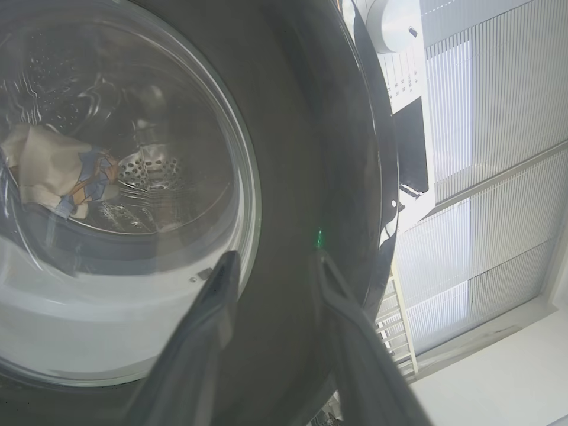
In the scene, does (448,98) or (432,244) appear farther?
(432,244)

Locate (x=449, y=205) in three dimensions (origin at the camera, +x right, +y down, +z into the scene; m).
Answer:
(0.817, -0.039, 1.415)

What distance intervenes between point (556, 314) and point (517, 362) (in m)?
0.453

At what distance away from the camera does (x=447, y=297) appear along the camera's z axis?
5.837 feet

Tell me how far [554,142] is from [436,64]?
85.1 cm

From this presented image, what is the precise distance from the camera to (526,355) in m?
1.911

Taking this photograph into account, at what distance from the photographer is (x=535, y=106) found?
1242 mm

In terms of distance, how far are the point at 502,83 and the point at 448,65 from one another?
29.4cm

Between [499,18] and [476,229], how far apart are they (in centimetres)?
99.6

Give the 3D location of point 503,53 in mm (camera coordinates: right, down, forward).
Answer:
(873, -635, 1095)

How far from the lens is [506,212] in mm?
1515

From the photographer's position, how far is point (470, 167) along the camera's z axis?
1340 mm

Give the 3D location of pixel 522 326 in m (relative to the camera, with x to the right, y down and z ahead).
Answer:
(1.675, 0.802, 1.983)

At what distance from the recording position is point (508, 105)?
121.9 centimetres

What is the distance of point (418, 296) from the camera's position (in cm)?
170.8

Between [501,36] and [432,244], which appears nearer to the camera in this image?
[501,36]

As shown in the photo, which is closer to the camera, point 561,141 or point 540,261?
point 561,141

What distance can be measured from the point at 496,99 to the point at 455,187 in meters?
0.417

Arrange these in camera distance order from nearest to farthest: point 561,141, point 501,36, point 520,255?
point 501,36
point 561,141
point 520,255

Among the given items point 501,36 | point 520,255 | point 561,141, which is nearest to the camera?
point 501,36

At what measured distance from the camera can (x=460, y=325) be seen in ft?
6.518

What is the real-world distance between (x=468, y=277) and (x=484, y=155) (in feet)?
2.578

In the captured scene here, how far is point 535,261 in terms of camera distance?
5.925 ft
